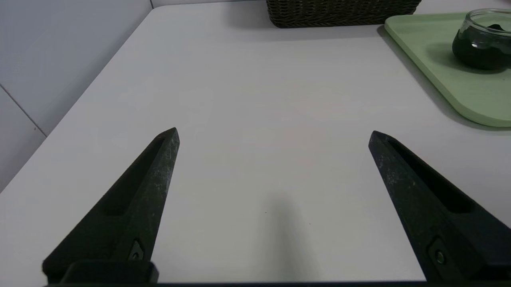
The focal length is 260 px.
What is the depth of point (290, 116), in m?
0.270
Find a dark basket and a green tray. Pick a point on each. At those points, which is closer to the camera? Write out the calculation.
Dark basket: pixel (293, 13), depth ≈ 40.8 cm
Green tray: pixel (474, 89), depth ≈ 28.3 cm
Depths: 28.3 < 40.8
Answer: green tray
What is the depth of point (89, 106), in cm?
30.3
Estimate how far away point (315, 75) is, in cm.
32.5
